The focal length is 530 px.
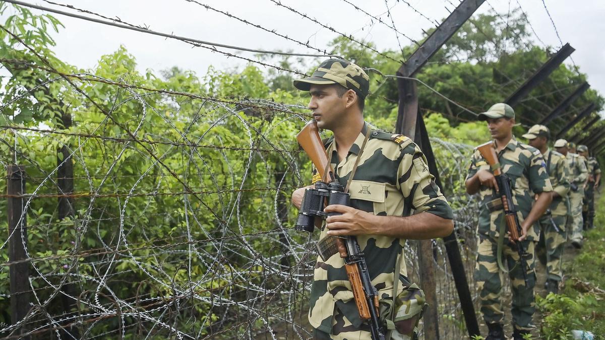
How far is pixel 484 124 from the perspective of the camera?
17.8 meters

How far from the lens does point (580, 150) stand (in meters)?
11.0

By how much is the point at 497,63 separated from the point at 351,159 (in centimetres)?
2267

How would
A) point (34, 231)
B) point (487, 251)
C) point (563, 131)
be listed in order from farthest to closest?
point (563, 131), point (487, 251), point (34, 231)

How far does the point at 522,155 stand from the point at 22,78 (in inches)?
142

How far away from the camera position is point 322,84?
6.73 ft

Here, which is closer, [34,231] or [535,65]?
[34,231]

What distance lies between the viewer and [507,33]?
3.54 metres

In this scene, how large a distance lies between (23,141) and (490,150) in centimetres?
325

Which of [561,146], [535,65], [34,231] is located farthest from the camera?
[535,65]

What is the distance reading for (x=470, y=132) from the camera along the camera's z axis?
1512cm

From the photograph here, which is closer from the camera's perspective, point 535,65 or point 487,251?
point 487,251

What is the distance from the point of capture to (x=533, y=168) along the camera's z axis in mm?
4172

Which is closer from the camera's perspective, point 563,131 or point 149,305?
point 149,305

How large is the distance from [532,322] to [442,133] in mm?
9374

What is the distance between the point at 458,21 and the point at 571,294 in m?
3.78

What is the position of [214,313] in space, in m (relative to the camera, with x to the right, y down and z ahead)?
(-0.75, 1.21, 4.47)

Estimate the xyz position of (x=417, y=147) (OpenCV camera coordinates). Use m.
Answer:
(0.46, -0.09, 2.11)

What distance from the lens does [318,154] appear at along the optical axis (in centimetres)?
216

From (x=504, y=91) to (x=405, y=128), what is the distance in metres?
24.3

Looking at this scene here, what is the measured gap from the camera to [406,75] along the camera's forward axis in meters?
3.08

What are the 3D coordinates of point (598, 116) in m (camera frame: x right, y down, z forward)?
(10.28, -1.88, 18.41)

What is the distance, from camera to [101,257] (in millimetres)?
3740
